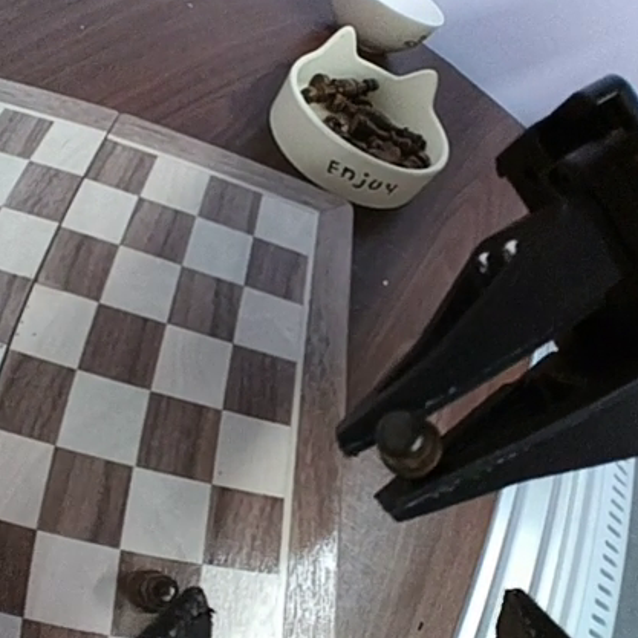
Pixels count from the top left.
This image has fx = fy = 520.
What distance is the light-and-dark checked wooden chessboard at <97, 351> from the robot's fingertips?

About 14.2cm.

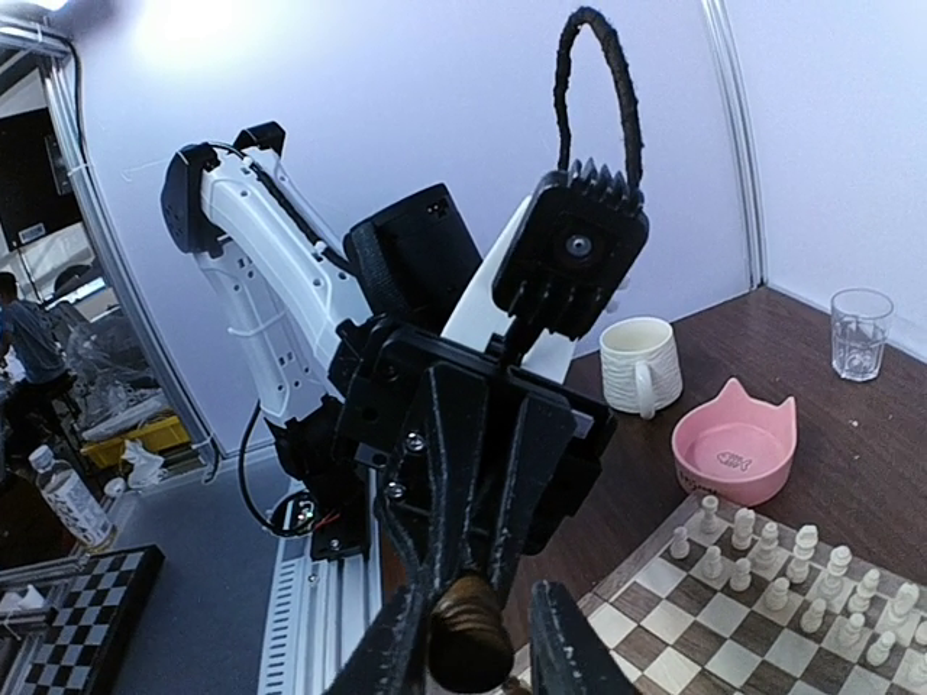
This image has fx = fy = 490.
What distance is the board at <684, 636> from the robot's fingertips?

About 28.5cm.

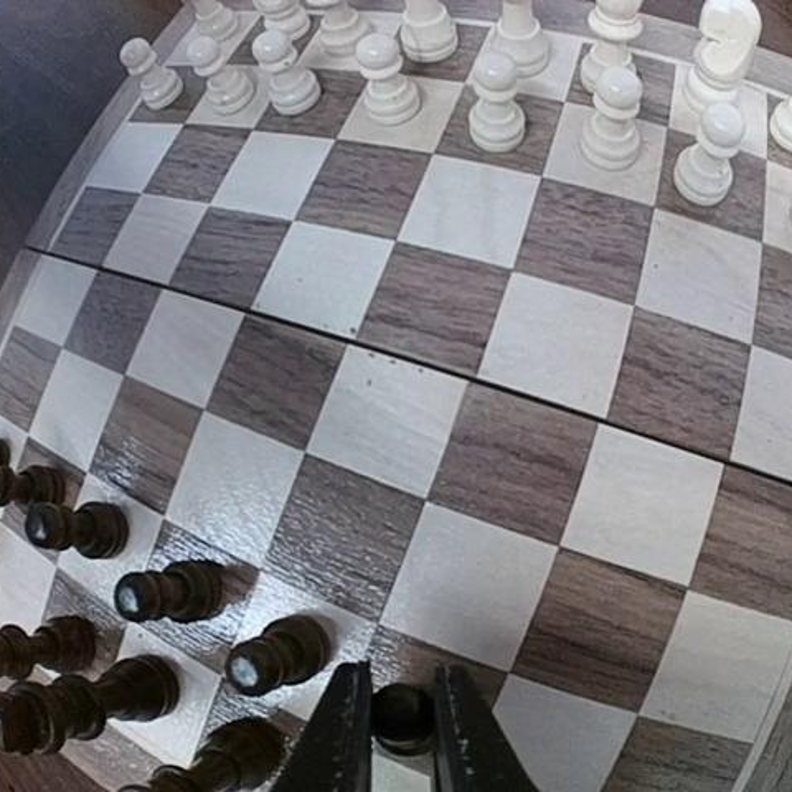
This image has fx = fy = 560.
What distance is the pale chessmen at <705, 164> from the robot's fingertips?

About 13.6cm.

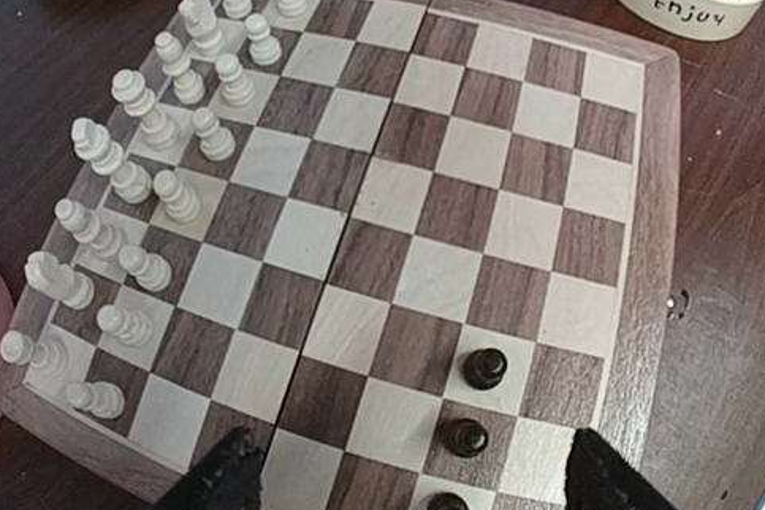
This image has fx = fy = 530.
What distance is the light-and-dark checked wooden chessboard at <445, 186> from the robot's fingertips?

About 14.8cm.

